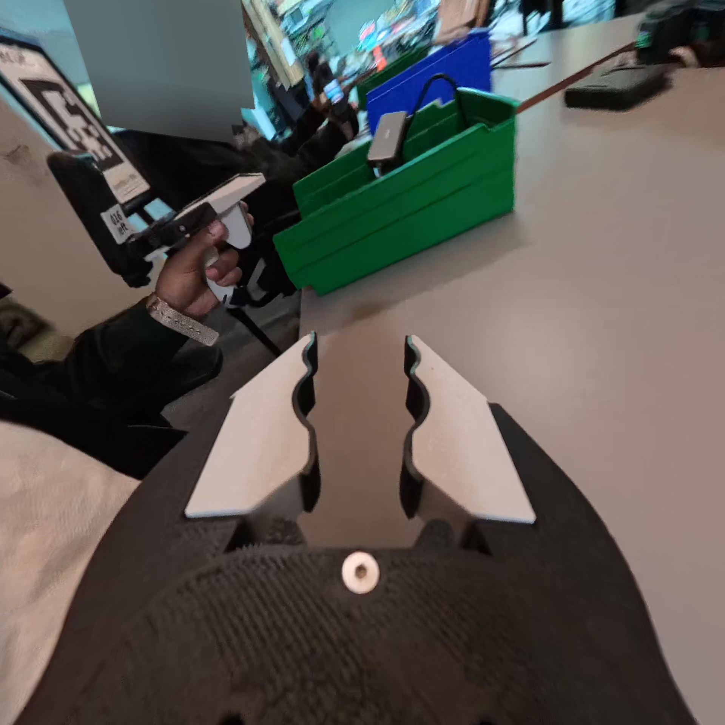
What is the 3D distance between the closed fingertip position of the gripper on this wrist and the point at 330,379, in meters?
0.163

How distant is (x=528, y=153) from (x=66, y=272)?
446.9 cm

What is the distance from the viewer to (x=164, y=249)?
31.7 centimetres

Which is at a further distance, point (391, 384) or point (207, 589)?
point (391, 384)

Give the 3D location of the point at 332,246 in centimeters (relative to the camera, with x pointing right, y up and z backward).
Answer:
(-3.7, 14.0, -36.8)

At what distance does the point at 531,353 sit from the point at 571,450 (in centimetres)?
7.8

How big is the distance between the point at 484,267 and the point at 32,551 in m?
0.436

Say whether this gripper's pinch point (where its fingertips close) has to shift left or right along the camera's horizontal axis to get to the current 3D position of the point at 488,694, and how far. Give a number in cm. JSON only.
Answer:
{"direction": "right", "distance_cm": 1.6}

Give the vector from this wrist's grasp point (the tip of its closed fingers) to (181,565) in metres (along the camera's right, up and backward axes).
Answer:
(-0.032, -0.051, 0.098)

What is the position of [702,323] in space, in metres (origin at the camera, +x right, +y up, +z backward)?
(0.211, 0.024, -0.189)

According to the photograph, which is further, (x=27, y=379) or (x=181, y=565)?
(x=27, y=379)

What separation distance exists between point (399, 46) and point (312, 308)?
616.9cm

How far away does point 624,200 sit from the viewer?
288 millimetres

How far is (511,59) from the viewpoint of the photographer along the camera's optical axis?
80.2 centimetres

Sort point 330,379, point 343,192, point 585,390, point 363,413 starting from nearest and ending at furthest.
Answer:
1. point 585,390
2. point 363,413
3. point 330,379
4. point 343,192

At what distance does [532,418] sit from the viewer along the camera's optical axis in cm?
19.8

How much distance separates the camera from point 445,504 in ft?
0.219

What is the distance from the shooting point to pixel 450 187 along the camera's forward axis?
0.329 meters

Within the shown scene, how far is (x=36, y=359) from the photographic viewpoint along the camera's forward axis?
3.137m

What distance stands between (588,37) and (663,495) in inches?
37.44

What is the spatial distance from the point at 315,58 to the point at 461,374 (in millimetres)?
1087

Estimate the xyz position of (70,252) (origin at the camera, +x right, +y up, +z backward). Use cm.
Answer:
(-307.8, 115.9, -320.2)

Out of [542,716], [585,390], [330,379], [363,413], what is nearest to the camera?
[542,716]

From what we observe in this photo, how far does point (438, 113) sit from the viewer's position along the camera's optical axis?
441mm

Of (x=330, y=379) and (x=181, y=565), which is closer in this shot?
(x=181, y=565)

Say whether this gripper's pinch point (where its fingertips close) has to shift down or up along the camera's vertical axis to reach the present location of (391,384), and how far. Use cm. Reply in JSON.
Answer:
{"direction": "down", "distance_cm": 3.4}

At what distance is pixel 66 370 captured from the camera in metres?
0.383
